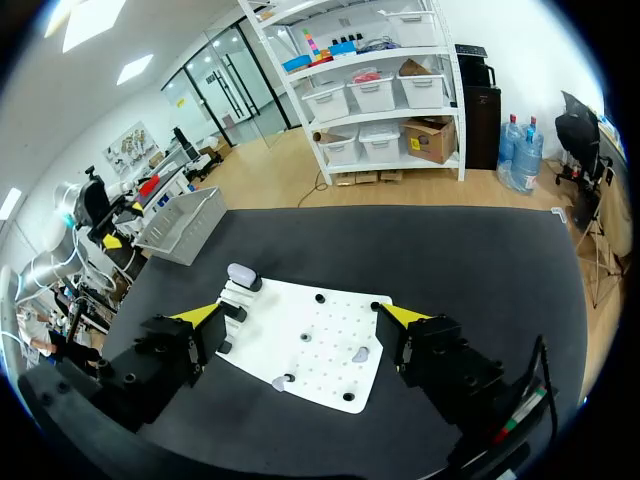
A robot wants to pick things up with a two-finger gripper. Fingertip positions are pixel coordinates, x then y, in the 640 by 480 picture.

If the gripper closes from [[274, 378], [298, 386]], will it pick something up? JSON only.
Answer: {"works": true}

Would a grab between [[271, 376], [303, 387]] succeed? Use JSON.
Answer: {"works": true}

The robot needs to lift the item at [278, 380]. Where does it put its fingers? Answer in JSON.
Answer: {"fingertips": [[271, 375], [302, 391]]}

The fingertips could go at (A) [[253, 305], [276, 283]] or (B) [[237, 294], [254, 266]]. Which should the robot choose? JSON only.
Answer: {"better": "B", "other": "misses"}

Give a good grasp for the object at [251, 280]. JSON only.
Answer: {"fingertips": [[241, 293], [255, 269]]}

